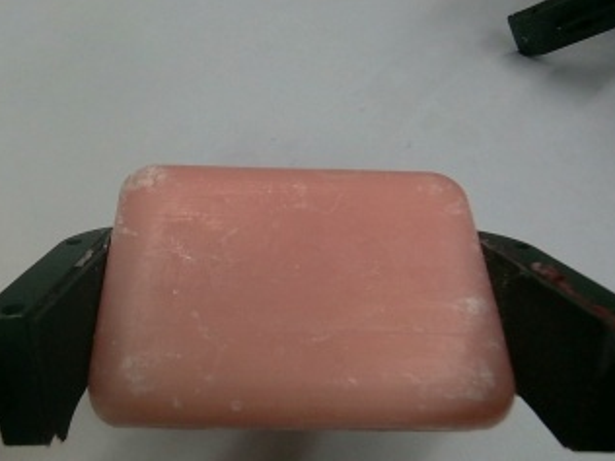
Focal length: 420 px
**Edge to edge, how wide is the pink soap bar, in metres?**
Best guess: 0.048 metres.

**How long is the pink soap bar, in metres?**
0.071 metres or so.

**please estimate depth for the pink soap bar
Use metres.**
Close to 0.074 metres.

